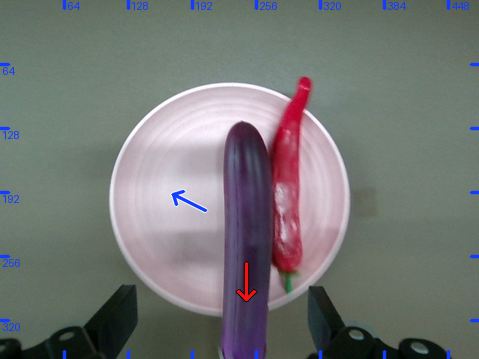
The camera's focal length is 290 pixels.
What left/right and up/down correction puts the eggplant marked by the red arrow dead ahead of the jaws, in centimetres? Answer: Right 1.4 cm / down 2.1 cm.
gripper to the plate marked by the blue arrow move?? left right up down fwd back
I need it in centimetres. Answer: Left 5.1 cm / up 4.4 cm / forward 9.7 cm.
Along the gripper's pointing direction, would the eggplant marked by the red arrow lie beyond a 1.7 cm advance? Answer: Yes.
